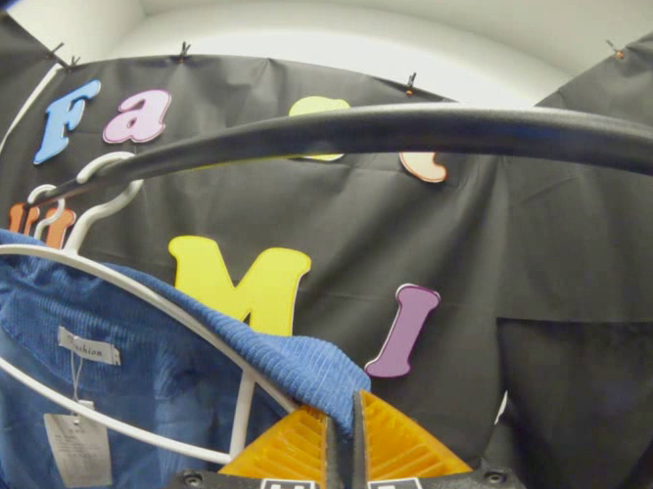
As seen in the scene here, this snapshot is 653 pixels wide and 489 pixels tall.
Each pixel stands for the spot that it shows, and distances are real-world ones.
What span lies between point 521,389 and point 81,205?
1.249 meters

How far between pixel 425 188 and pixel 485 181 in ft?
0.783

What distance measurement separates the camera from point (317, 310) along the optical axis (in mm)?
695

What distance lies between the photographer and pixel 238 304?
0.659m

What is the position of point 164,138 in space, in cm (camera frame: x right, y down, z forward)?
(-43.4, -33.2, 72.1)

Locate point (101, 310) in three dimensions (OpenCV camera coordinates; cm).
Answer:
(-14.3, 4.3, 15.6)

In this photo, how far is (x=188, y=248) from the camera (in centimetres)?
66.6

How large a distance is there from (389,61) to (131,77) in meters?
0.912

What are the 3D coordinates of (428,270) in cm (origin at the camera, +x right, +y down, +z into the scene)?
(26.3, 7.4, 77.5)

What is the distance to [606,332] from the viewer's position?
420mm

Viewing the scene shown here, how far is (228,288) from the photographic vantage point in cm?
66.4

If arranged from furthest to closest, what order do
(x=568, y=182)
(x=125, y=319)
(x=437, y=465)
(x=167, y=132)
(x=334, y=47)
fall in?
(x=334, y=47) > (x=167, y=132) > (x=568, y=182) > (x=125, y=319) > (x=437, y=465)

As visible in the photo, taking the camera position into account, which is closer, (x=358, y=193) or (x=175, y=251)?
(x=175, y=251)

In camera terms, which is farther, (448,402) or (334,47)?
(334,47)

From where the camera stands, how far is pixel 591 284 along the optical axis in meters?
0.491

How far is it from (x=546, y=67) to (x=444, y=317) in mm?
2159

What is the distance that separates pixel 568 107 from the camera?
0.640 m

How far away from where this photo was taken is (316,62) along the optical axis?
90.9 centimetres

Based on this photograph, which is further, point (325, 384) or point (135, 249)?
point (135, 249)

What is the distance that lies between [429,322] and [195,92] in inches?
39.03

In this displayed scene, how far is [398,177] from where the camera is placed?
2.673 feet

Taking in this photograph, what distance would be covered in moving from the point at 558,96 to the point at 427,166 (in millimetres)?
549

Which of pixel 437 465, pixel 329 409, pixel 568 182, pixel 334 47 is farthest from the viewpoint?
pixel 334 47
